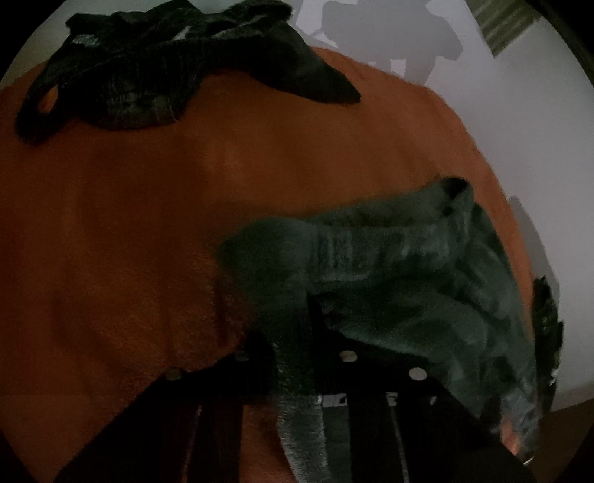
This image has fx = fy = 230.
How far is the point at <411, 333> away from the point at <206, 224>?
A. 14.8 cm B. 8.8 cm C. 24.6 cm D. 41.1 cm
A.
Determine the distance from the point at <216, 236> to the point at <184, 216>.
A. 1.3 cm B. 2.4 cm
B.
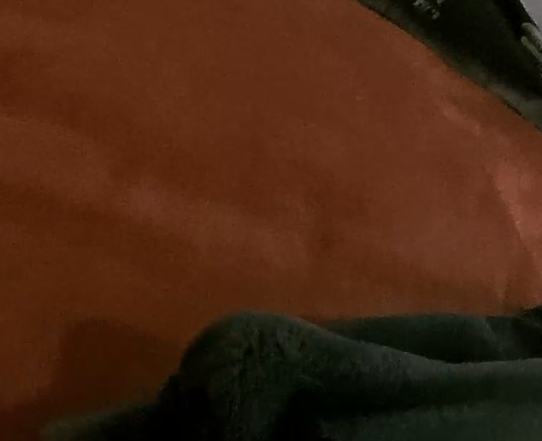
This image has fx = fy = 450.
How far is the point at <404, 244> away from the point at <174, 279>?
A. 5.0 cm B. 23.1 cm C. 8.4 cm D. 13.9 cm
D.
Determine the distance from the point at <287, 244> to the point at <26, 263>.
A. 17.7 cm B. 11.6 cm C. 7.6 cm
B.
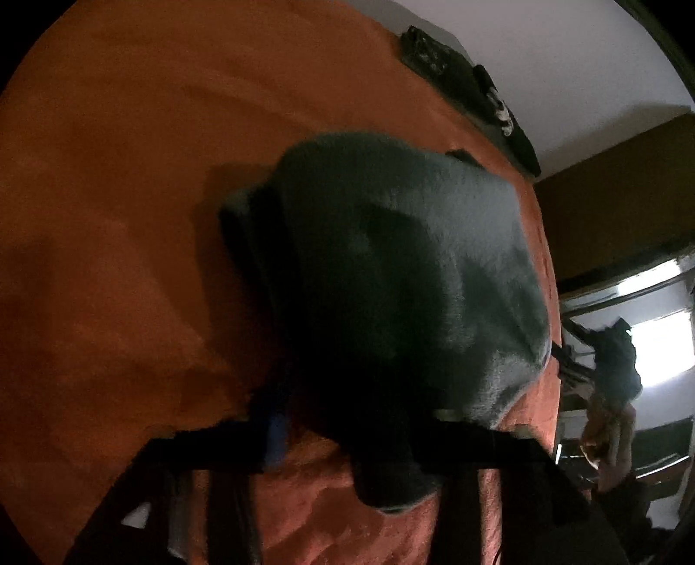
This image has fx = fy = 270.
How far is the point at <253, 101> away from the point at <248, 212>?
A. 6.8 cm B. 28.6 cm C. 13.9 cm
C.
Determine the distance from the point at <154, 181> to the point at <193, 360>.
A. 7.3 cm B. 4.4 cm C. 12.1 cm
C.
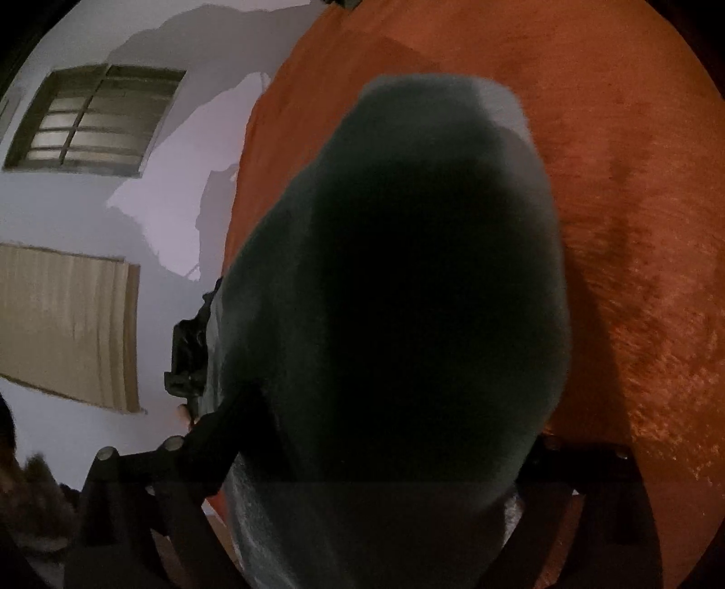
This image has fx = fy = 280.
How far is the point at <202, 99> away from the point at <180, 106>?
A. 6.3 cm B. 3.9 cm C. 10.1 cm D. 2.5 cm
C.
